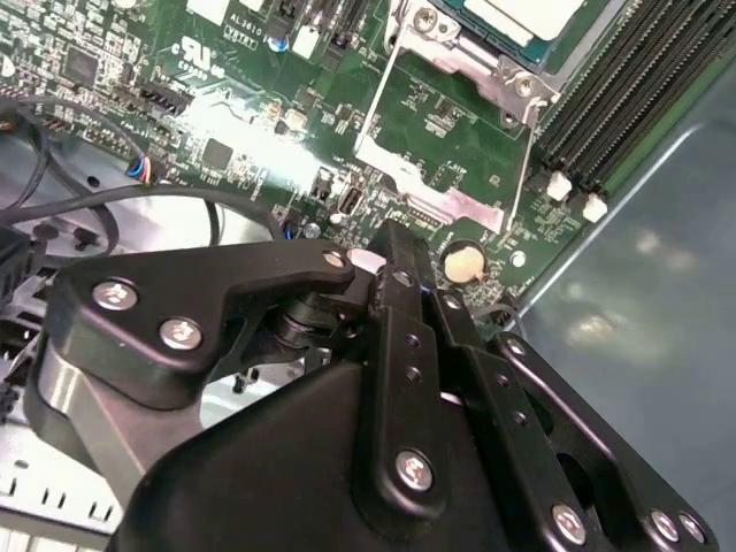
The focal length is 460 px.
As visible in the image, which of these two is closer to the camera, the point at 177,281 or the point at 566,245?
the point at 177,281

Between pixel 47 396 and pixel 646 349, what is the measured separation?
21.8 cm

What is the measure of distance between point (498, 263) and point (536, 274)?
0.070ft

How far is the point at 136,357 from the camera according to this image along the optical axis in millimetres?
66

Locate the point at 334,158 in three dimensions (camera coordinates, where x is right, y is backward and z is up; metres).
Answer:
(-0.014, -0.198, 0.050)

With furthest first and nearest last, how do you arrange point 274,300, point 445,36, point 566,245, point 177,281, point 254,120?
point 566,245 → point 254,120 → point 445,36 → point 274,300 → point 177,281

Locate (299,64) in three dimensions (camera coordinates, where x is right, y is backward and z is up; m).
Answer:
(-0.026, -0.177, 0.081)

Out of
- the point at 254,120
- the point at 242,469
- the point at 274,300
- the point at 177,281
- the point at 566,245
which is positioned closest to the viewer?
the point at 242,469

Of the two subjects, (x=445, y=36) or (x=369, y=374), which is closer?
(x=369, y=374)

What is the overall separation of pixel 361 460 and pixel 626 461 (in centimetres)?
6.4

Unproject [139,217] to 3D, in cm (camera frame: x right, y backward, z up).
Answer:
(-11.3, -22.5, 2.7)

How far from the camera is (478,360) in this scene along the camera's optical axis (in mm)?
102

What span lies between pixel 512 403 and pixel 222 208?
17.5 cm

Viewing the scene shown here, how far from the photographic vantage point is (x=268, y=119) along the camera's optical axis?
7.41 inches

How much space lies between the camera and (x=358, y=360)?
0.100m

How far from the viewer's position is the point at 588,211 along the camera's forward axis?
0.194m

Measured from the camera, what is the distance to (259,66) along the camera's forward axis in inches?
6.99

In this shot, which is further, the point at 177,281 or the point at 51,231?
the point at 51,231

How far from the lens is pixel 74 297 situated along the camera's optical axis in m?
0.068

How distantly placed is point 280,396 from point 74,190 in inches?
6.73

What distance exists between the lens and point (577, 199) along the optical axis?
189 mm

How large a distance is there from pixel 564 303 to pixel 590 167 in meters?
0.062

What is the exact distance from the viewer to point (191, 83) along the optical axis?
18.0cm
